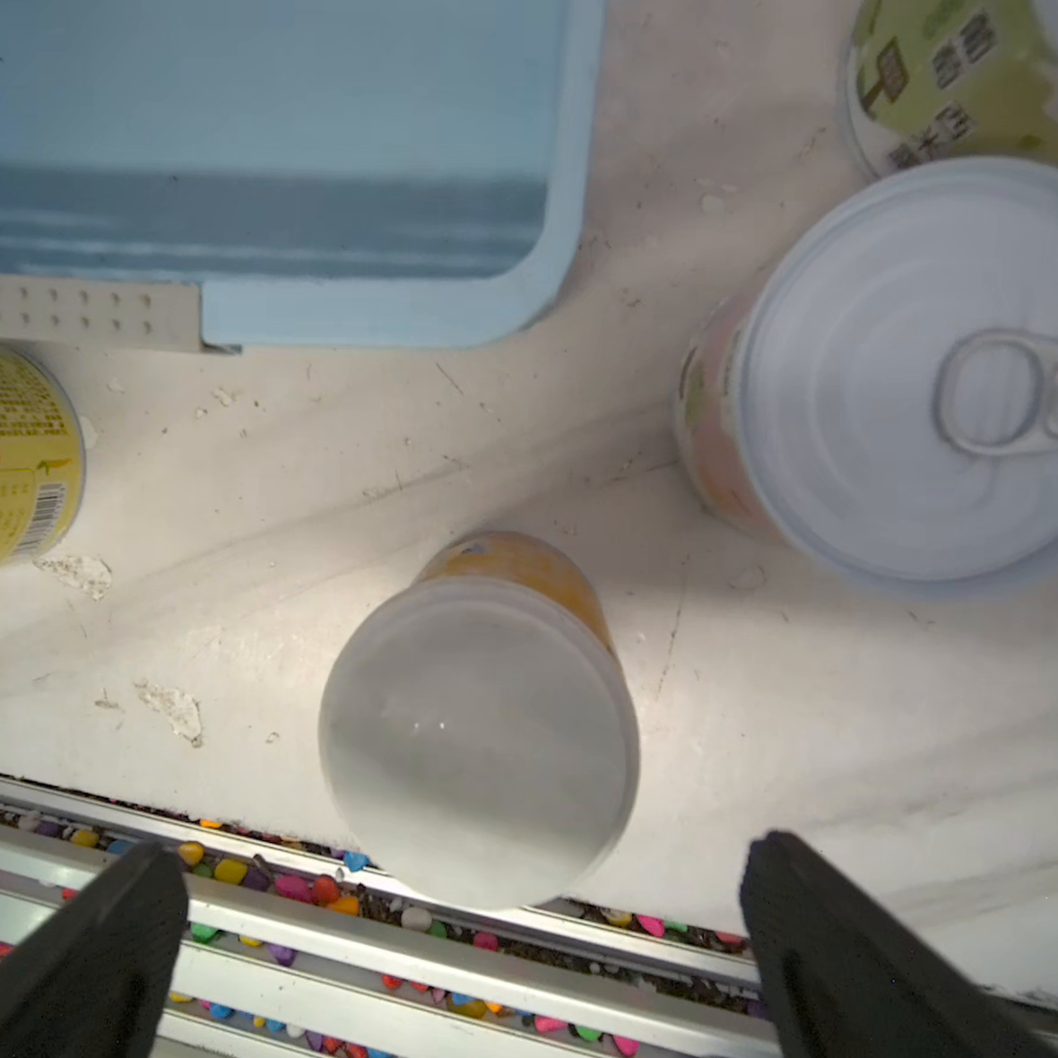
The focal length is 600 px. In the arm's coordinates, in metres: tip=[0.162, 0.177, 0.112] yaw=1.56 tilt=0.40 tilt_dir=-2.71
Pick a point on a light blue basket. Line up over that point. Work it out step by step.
Light blue basket: pixel (315, 169)
Where the gripper would land: (484, 780)
Error right in the image: about -0.064 m
Error up in the image: about 0.141 m
Image right, in the arm's axes = (cos(yaw), sin(yaw)) = (cos(1.56), sin(1.56)) = (0.011, 1.000)
Image up, in the arm's axes = (-sin(yaw), cos(yaw)) = (-1.000, 0.011)
Move = error right * image right + error up * image up = -0.064 * (0.011, 1.000) + 0.141 * (-1.000, 0.011) = (-0.142, -0.062) m
Target = tip + move = (0.162, 0.177) + (-0.142, -0.062) = (0.020, 0.115) m
Distance to move = sqrt((-0.142)^2 + (-0.062)^2) = 0.155 m
Lined up to begin with (within 0.02 m)? 0.155 >= 0.02, so no
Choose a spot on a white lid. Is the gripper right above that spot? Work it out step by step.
White lid: pixel (476, 726)
Where the gripper would land: (484, 780)
Error right in the image: about -0.002 m
Error up in the image: about 0.010 m
Image right, in the arm's axes = (cos(yaw), sin(yaw)) = (cos(1.56), sin(1.56)) = (0.011, 1.000)
Image up, in the arm's axes = (-sin(yaw), cos(yaw)) = (-1.000, 0.011)
Move = error right * image right + error up * image up = -0.002 * (0.011, 1.000) + 0.010 * (-1.000, 0.011) = (-0.010, -0.002) m
Target = tip + move = (0.162, 0.177) + (-0.010, -0.002) = (0.152, 0.175) m
Distance to move = sqrt((-0.010)^2 + (-0.002)^2) = 0.010 m
Lined up (within 0.02 m)? 0.010 < 0.02, so yes
